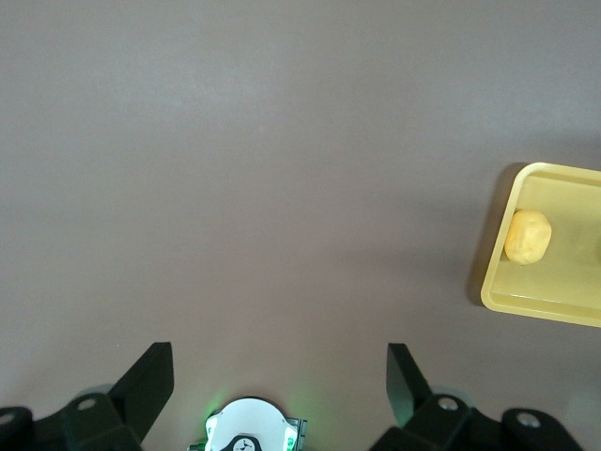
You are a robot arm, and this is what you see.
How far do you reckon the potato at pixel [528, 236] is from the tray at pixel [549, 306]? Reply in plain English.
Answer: I get 16.1 centimetres.
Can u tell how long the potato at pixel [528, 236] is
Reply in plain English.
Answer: I'd put the potato at pixel [528, 236] at 9.3 centimetres.
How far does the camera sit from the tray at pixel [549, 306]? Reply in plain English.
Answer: That's 64.8 centimetres.
